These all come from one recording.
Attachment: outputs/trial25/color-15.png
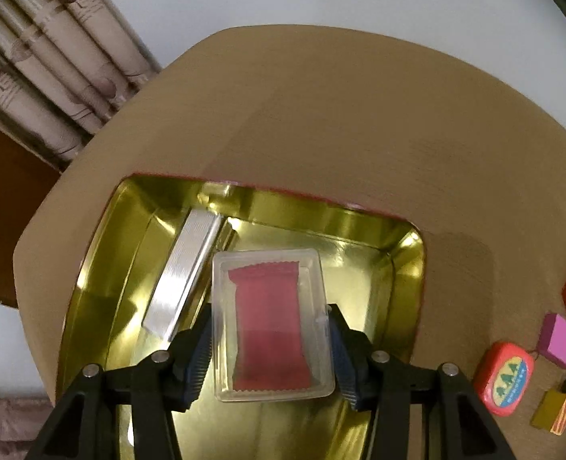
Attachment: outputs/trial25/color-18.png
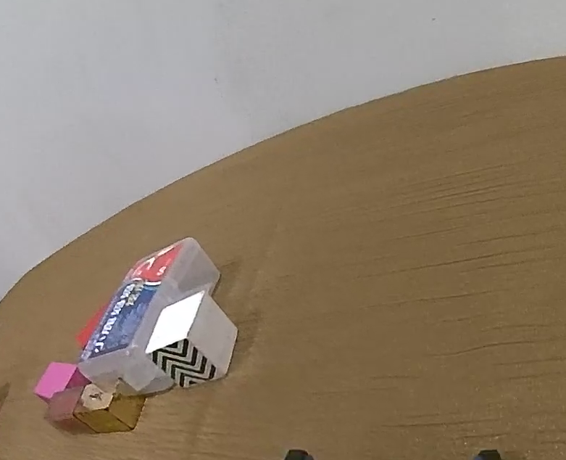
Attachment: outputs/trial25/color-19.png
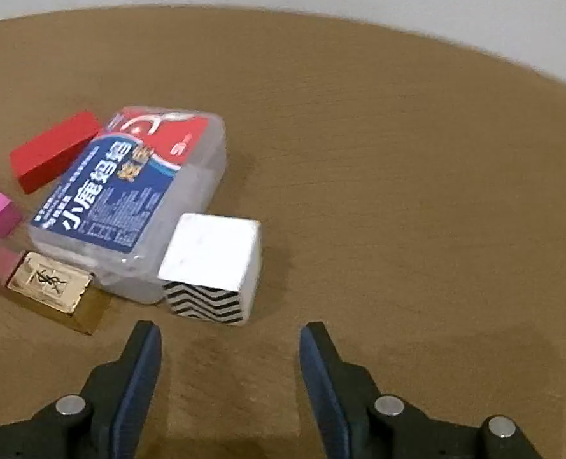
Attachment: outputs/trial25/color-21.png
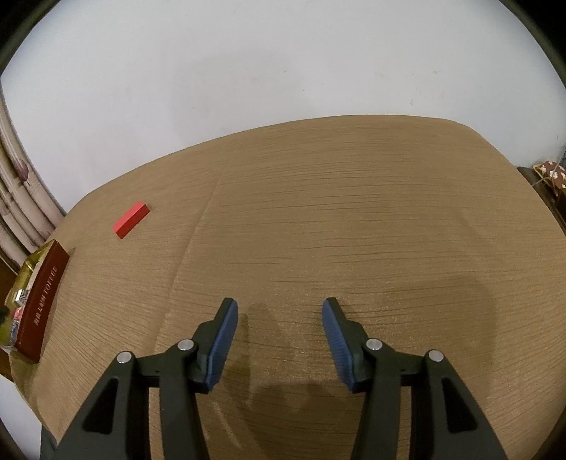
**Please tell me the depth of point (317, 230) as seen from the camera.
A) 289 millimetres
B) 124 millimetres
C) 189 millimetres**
C

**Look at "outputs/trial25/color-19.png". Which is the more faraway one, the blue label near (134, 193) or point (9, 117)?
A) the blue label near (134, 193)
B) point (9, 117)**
B

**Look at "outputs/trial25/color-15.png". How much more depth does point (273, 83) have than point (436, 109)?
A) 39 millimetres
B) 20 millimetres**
A

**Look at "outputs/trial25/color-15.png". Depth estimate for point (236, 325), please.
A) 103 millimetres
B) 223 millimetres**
A

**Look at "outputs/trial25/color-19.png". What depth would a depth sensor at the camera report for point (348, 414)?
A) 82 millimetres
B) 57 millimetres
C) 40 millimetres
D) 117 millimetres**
A

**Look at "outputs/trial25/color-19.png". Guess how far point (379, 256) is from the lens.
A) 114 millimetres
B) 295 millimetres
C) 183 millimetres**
C

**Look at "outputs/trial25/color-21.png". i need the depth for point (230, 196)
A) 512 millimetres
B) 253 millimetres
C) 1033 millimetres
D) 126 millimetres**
B

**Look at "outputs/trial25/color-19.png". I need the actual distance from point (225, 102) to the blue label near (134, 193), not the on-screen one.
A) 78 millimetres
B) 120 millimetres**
B

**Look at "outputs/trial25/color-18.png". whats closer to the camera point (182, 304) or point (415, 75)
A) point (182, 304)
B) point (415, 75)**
A

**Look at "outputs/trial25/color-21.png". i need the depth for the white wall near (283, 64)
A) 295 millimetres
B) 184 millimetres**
A

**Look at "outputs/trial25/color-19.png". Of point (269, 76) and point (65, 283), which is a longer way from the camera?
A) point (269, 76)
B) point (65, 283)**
A

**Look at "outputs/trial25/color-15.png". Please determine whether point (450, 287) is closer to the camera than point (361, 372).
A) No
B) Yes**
A

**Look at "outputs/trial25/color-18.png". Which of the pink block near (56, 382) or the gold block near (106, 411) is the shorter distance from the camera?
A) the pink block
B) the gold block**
B

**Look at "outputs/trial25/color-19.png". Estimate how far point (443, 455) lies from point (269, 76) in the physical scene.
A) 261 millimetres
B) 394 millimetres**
A

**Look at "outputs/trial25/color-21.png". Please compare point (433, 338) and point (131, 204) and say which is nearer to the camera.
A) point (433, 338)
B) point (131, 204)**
A

